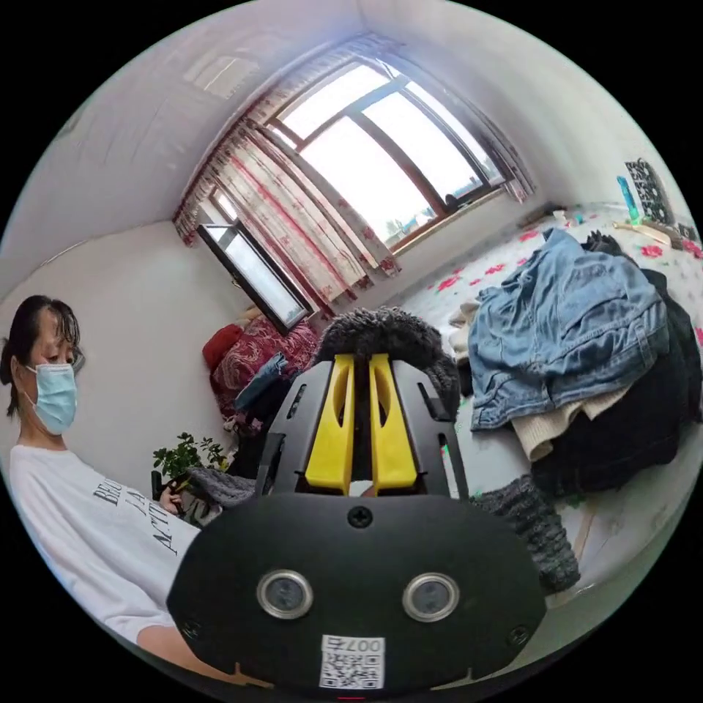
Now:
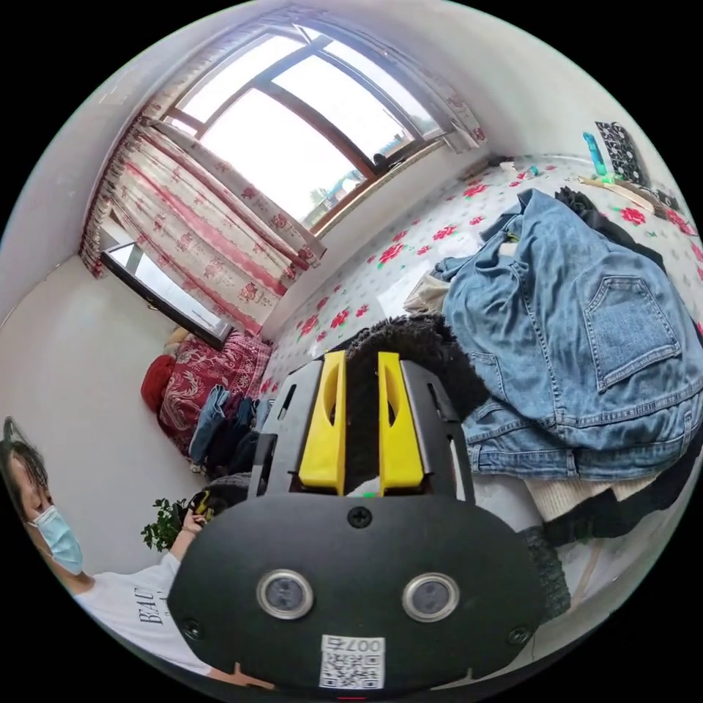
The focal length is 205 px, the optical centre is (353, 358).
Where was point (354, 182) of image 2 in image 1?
[427, 218]
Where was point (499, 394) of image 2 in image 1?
[498, 359]
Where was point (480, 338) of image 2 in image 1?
[494, 330]
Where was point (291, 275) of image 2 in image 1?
[363, 285]
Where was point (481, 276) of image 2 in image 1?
[505, 292]
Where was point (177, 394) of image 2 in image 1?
[239, 356]
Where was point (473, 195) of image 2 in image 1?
[526, 239]
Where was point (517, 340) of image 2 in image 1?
[518, 328]
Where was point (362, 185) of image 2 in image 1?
[433, 221]
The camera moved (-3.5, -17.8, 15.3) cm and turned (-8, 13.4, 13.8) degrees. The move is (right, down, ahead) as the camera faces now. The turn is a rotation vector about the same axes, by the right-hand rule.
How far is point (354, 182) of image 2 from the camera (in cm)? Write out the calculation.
Same point in image 1: (427, 218)
Lens distortion: too large to triangulate
Depth by eye ≈ 132.6 cm
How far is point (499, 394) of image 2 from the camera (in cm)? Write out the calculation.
Same point in image 1: (498, 359)
Lens distortion: too large to triangulate
Depth by eye ≈ 28.5 cm
